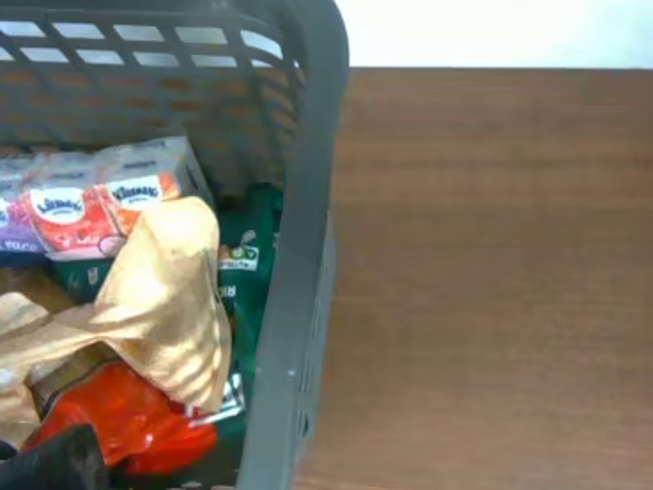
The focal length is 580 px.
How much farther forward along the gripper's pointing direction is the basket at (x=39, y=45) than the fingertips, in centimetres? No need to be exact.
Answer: Approx. 28 cm.
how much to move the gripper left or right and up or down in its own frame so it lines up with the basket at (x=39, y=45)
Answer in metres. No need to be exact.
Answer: Shift 0.21 m to the left and 0.04 m up.
